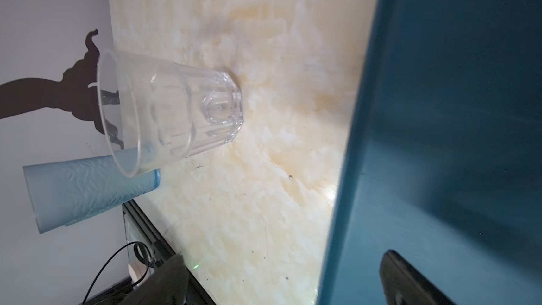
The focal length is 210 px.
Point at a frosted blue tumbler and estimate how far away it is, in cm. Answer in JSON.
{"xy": [87, 189], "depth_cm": 28.2}
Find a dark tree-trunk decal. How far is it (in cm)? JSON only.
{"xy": [38, 103], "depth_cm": 39.2}
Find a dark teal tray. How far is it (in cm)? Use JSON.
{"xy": [482, 126], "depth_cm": 9.5}
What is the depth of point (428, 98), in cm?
10.6
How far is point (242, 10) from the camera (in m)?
0.18
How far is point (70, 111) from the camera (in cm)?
42.7
